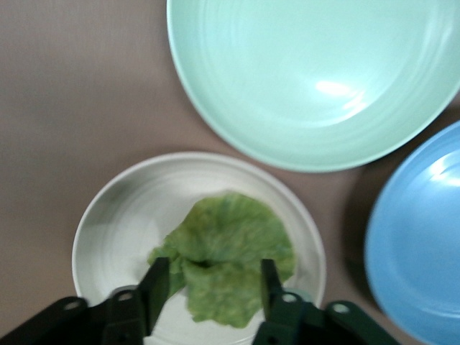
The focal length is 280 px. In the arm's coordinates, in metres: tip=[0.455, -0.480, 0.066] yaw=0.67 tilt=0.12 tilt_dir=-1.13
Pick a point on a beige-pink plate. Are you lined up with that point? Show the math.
Beige-pink plate: at (123, 208)
Where the gripper would land: (221, 238)
Offset right in the picture: about -0.077 m
Offset up in the picture: about 0.025 m
Picture right, in the arm's axes = (cos(yaw), sin(yaw)) = (cos(0.67), sin(0.67)) = (0.784, 0.621)
Picture up, in the arm's axes = (-sin(yaw), cos(yaw)) = (-0.621, 0.784)
Move = offset right * picture right + offset up * picture up = -0.077 * (0.784, 0.621) + 0.025 * (-0.621, 0.784) = (-0.076, -0.028) m
Target = tip + move = (0.455, -0.480) + (-0.076, -0.028) = (0.379, -0.508) m
Length of the move = sqrt((-0.076)^2 + (-0.028)^2) = 0.081 m
Lined up (within 0.02 m)? 0.081 >= 0.02, so no
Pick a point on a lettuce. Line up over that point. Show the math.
Lettuce: at (226, 255)
Where the gripper would land: (221, 238)
Offset right in the picture: about 0.004 m
Offset up in the picture: about -0.015 m
Picture right, in the arm's axes = (cos(yaw), sin(yaw)) = (cos(0.67), sin(0.67)) = (0.784, 0.621)
Picture up, in the arm's axes = (-sin(yaw), cos(yaw)) = (-0.621, 0.784)
Move = offset right * picture right + offset up * picture up = 0.004 * (0.784, 0.621) + (-0.015) * (-0.621, 0.784) = (0.012, -0.009) m
Target = tip + move = (0.455, -0.480) + (0.012, -0.009) = (0.467, -0.489) m
Length of the move = sqrt(0.012^2 + (-0.009)^2) = 0.015 m
Already lined up (within 0.02 m)? 0.015 < 0.02, so yes
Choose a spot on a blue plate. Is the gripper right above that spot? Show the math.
Blue plate: at (424, 238)
Where the gripper would land: (221, 238)
Offset right in the picture: about 0.160 m
Offset up in the picture: about -0.001 m
Picture right, in the arm's axes = (cos(yaw), sin(yaw)) = (cos(0.67), sin(0.67)) = (0.784, 0.621)
Picture up, in the arm's axes = (-sin(yaw), cos(yaw)) = (-0.621, 0.784)
Move = offset right * picture right + offset up * picture up = 0.160 * (0.784, 0.621) + (-0.001) * (-0.621, 0.784) = (0.126, 0.099) m
Target = tip + move = (0.455, -0.480) + (0.126, 0.099) = (0.581, -0.381) m
Length of the move = sqrt(0.126^2 + 0.099^2) = 0.160 m
Lined up (within 0.02 m)? 0.160 >= 0.02, so no
